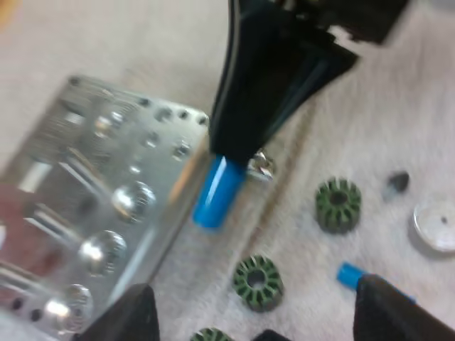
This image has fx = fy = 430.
Give me the width of the held cylinder, please. I need it in millimeters. A rough figure will do. Reply in plain English.
=> Roughly 15mm.
Guess how far the fixture is from the lens. I need it in millimeters. A rough figure will do. Reply in plain English.
=> Looks like 390mm.
how far between the fixture at (92, 199) and the held cylinder at (217, 192)
I need it in millimeters. A rough figure will do. Reply in plain English.
=> Just about 226mm.
